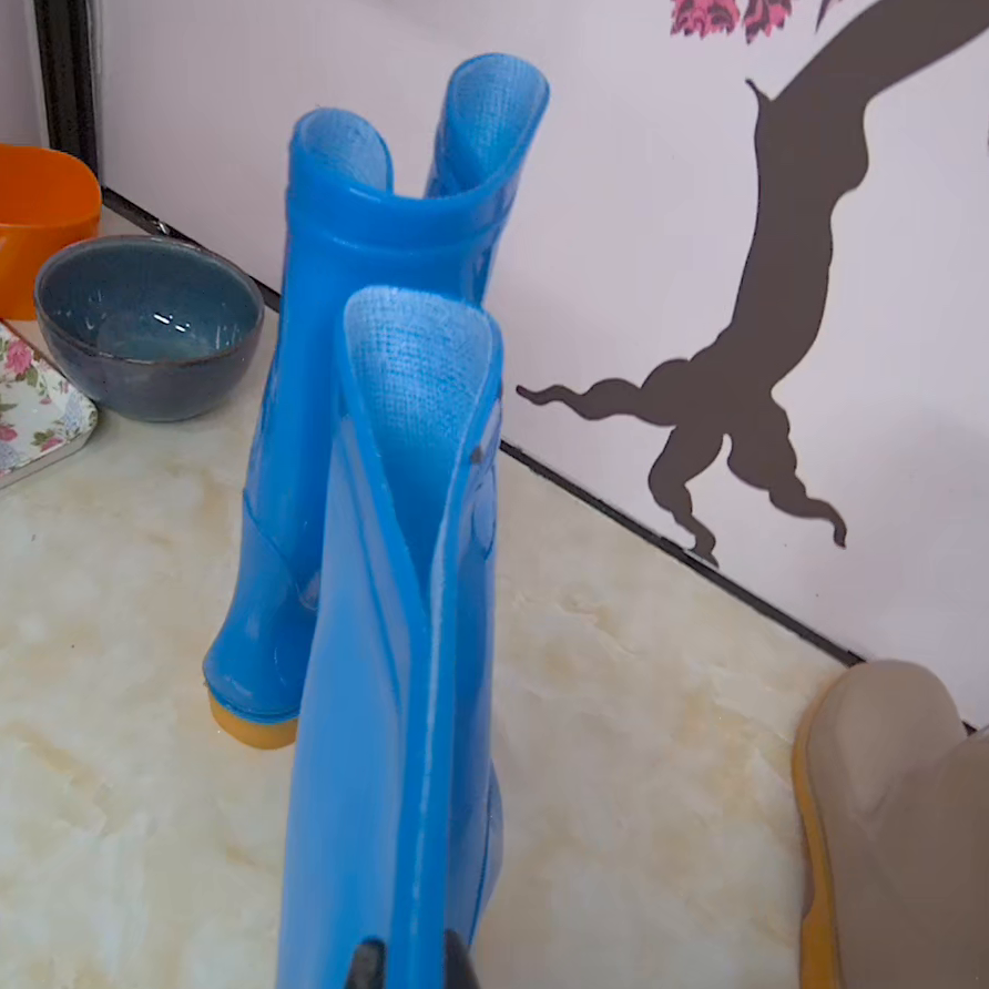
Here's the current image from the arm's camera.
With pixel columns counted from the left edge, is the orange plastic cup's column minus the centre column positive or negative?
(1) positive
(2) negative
2
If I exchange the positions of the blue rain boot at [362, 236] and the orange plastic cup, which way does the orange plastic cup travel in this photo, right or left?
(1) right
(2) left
1
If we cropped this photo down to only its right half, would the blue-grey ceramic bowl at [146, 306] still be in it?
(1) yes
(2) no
2
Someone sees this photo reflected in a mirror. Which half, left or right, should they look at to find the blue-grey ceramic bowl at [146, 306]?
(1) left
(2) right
2
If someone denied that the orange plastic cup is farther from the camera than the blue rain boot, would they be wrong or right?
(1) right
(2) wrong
2
